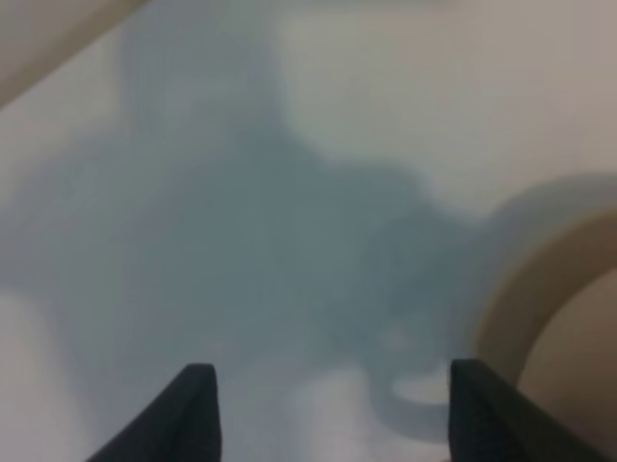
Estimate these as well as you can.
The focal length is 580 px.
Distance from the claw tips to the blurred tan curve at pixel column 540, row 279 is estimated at 0.086 m.
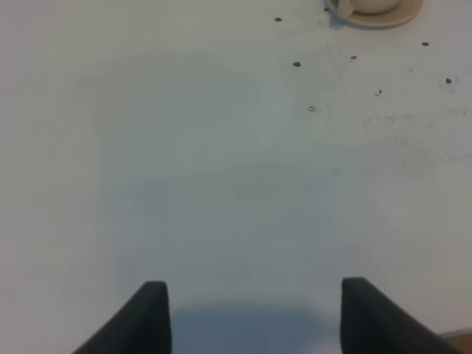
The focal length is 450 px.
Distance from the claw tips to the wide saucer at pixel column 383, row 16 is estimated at 0.448 m.
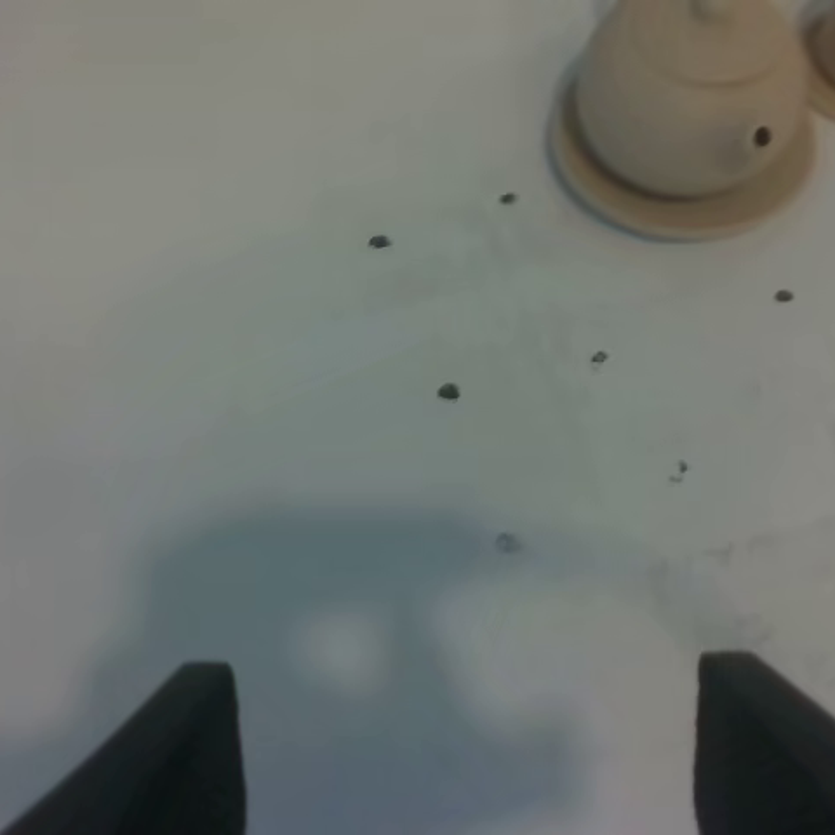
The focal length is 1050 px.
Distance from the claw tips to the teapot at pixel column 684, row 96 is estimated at 0.309 m.
